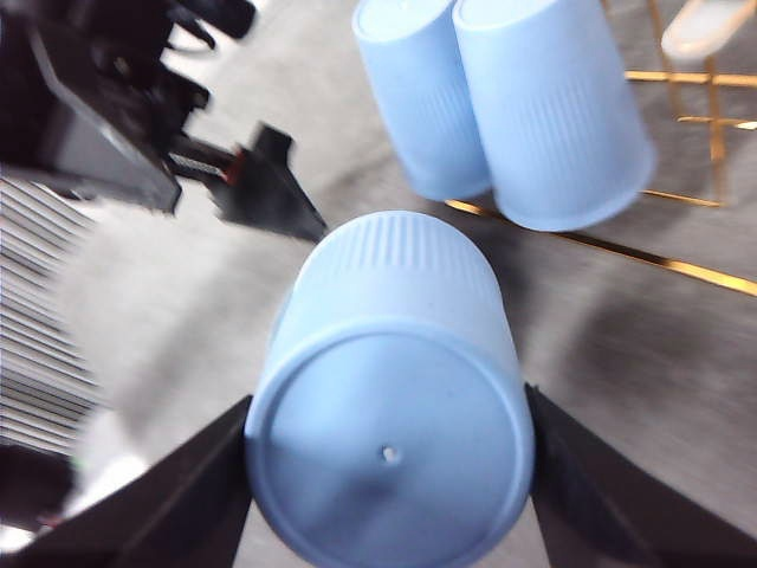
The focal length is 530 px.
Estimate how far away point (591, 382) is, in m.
0.27
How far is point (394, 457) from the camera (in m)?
0.10
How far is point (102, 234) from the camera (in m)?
0.73
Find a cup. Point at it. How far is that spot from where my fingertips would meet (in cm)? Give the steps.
Where the fingertips would meet: at (392, 410), depth ≈ 12.3 cm
Cup: at (390, 431), depth ≈ 9.6 cm
Ahead = object depth − fingertip depth = 9.6 − 12.3 = -2.7 cm
Right of the fingertips ≈ 0.0 cm
Down from the fingertips ≈ -0.3 cm
Straight-line distance = √(ahead² + right² + down²) = √((-2.7)² + 0.0² + (-0.3)²) = 2.7 cm
